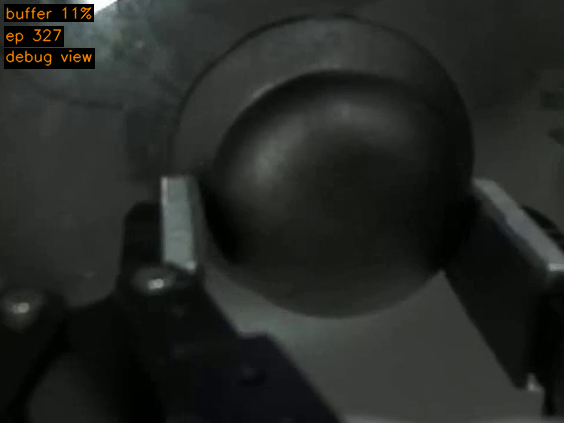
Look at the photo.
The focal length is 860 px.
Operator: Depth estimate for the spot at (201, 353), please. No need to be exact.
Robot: About 10 cm.
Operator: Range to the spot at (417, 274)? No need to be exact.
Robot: Around 16 cm.
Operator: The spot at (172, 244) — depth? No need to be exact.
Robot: Around 14 cm.
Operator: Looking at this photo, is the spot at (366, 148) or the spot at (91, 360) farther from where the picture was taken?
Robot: Farther: the spot at (366, 148)
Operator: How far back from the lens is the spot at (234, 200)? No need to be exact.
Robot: It's about 15 cm away.
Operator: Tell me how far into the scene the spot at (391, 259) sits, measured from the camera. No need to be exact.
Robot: 15 cm or so.
